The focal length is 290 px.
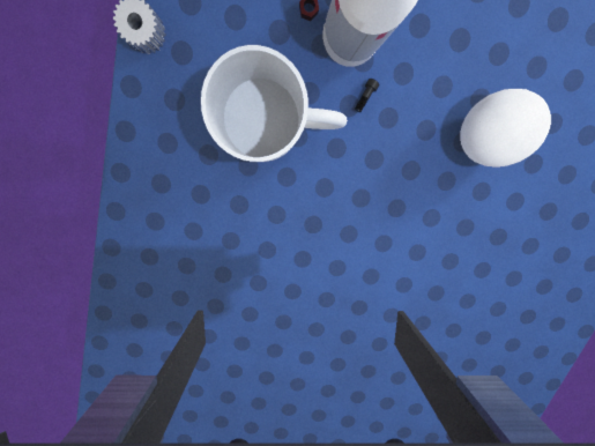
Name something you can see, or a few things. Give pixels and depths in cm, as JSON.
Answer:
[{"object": "mug", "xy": [259, 104], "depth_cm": 29.0}, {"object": "ball", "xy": [505, 127], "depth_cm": 25.1}, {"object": "nut", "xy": [313, 2], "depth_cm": 27.5}, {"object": "gear", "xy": [132, 21], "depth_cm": 26.2}, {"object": "bottle", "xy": [369, 9], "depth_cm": 20.0}, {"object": "bolt", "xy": [366, 94], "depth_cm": 28.9}]

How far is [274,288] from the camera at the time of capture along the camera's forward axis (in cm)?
33.4

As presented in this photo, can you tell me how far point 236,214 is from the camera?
31.4 cm

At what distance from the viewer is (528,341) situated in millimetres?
369

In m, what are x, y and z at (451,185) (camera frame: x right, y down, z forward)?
(0.165, -0.039, 0.322)

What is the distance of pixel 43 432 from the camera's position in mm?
1363

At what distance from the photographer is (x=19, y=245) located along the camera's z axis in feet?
3.848

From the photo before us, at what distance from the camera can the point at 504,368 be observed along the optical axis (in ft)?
1.231

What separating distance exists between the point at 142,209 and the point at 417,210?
0.982 ft

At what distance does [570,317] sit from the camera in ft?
1.196

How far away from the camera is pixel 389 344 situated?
35.8cm

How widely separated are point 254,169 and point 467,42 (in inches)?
9.36

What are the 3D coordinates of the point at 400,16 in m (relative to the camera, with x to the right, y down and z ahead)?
(0.068, -0.137, 0.206)

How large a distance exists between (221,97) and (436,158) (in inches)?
8.83

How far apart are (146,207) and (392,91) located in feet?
0.917
